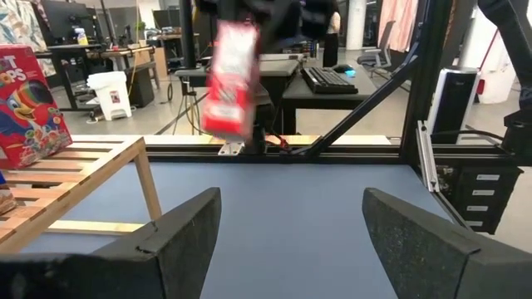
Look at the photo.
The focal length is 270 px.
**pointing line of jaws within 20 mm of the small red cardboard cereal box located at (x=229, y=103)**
nope

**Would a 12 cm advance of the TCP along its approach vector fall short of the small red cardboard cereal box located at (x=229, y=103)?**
yep

